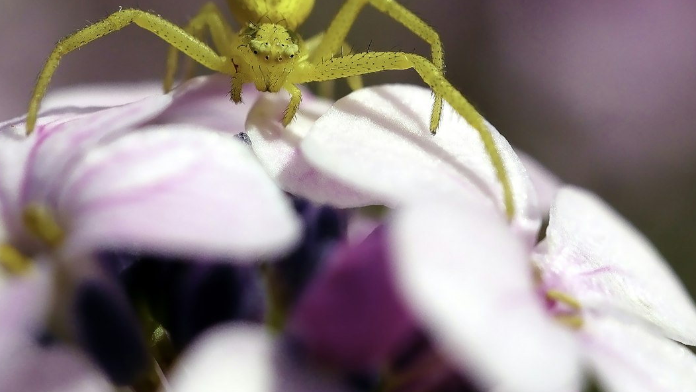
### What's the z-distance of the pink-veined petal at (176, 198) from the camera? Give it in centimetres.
It's roughly 5 centimetres from the lens.

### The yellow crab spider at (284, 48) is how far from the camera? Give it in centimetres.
It's 7 centimetres away.

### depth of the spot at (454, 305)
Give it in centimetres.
5 centimetres or so.

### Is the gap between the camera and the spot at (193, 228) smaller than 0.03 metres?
no

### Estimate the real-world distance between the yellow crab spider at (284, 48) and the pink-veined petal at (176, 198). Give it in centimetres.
Best guess: 2 centimetres.

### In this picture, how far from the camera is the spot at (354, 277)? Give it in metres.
About 0.05 metres from the camera.

